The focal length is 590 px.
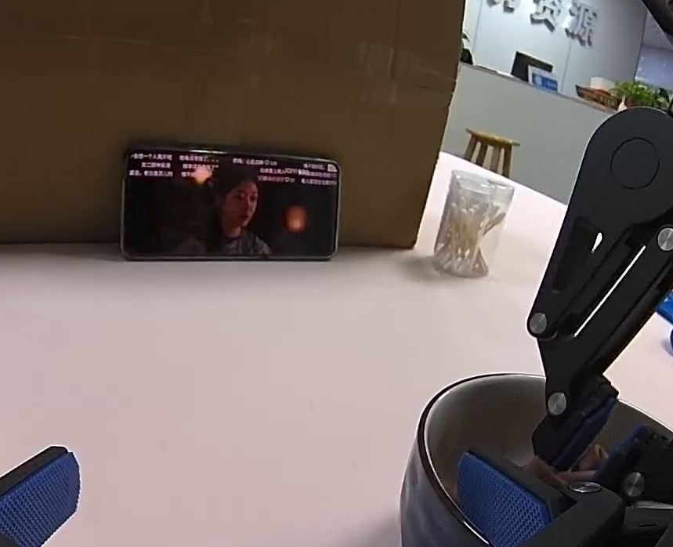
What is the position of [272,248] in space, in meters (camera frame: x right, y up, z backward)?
(-0.045, 0.018, -0.409)

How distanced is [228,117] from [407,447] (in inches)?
10.02

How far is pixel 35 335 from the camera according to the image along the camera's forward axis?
259 millimetres

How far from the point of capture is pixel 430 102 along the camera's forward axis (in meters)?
0.445

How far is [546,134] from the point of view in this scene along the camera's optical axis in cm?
297.6

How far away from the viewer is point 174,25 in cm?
34.5

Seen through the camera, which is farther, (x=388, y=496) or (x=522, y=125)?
(x=522, y=125)

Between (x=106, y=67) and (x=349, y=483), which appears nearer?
(x=349, y=483)

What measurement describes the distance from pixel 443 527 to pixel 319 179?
31.9cm

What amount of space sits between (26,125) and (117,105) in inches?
2.42

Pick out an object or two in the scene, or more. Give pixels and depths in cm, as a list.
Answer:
- phone (231,212): 39.3 cm
- cardboard box (176,44): 35.1 cm

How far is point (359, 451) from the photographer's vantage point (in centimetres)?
23.2

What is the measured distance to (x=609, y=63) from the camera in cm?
456.4

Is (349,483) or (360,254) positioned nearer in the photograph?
(349,483)

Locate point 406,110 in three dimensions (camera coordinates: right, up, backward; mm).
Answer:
(55, 126, -440)

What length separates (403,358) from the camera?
31.7cm

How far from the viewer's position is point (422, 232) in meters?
0.545

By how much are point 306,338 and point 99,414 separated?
0.128 meters
